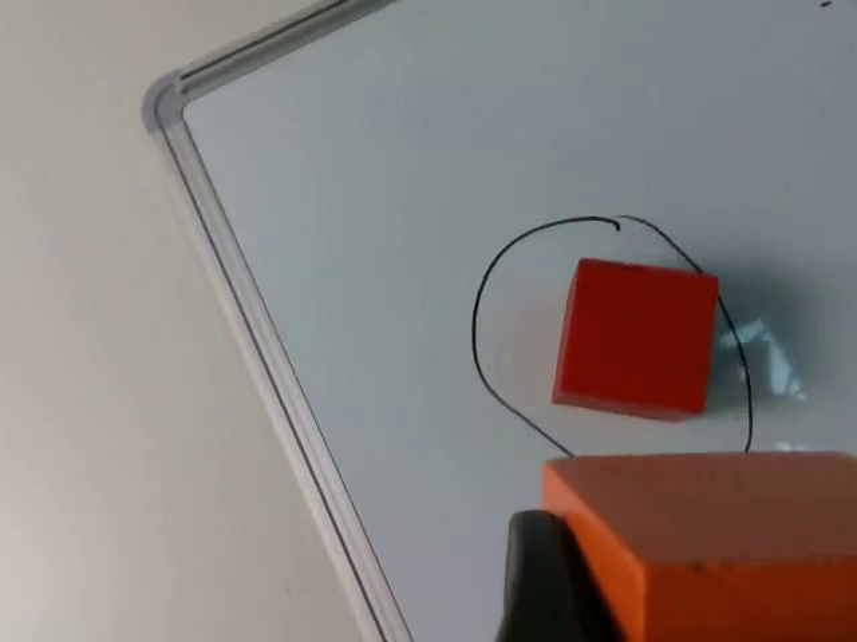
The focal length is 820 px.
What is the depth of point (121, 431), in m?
0.37
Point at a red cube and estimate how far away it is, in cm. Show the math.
Location: (635, 348)
Edge pixels: (562, 328), (710, 351)
Size in the image = √((710 − 562)² + (351 − 328)²) = 150 px
Real size ≈ 5.3 cm
Depth = focal length × real size ÷ size in the image = 820 × 5.3 ÷ 150 = 29.0 cm
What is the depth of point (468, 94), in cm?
38.8
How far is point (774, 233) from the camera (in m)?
0.36
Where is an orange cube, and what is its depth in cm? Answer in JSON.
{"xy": [706, 547], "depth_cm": 9.4}
